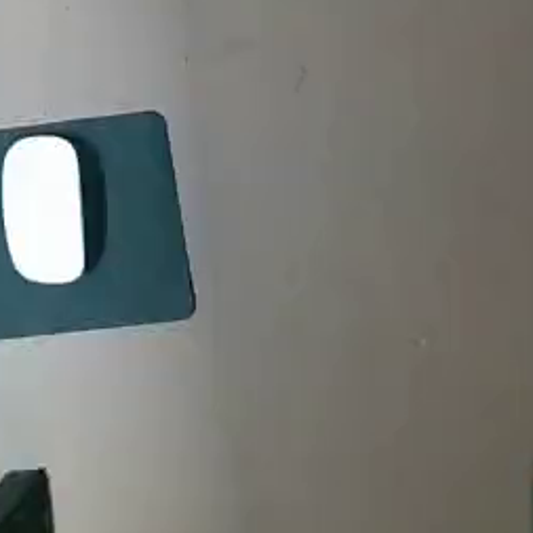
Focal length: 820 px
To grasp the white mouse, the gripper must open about 6.0 centimetres.
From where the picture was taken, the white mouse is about 60.4 centimetres away.
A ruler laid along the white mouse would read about 11.1 centimetres.
